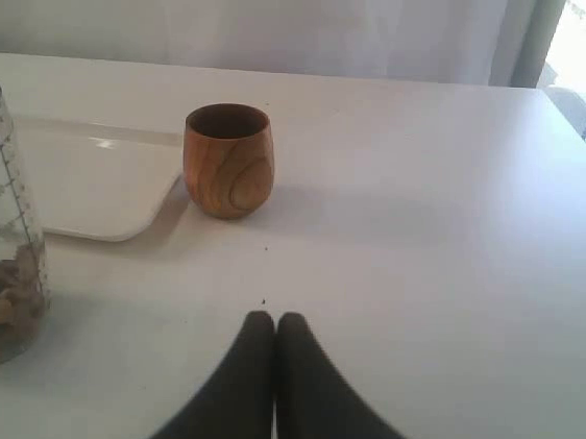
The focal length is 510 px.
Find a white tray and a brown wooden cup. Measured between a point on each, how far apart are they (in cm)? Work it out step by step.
White tray: pixel (95, 192), depth ≈ 45.2 cm
Brown wooden cup: pixel (230, 159), depth ≈ 38.2 cm
Offset across the image ≈ 12.6 cm
Depth offset = 45.2 - 38.2 = 7.0 cm
Distance = sqrt(offset across the image^2 + depth offset^2) = sqrt(12.6^2 + 7.0^2) = 14.4 cm
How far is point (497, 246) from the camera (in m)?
0.403
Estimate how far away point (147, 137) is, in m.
0.527
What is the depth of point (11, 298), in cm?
29.0
